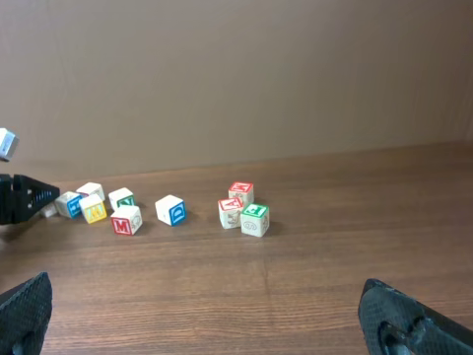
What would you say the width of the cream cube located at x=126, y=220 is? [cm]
Approximately 4.1 cm.
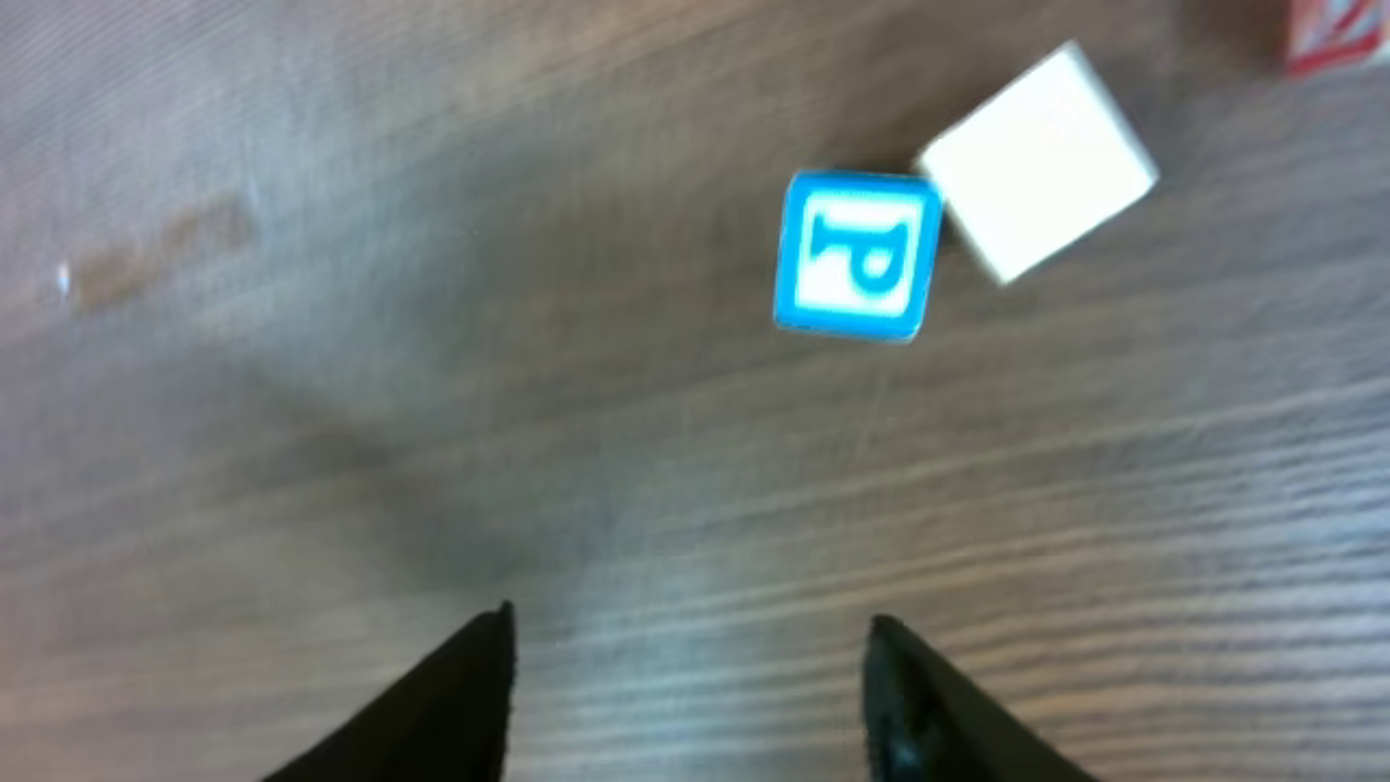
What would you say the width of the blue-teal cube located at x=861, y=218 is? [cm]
Approximately 3.0 cm.
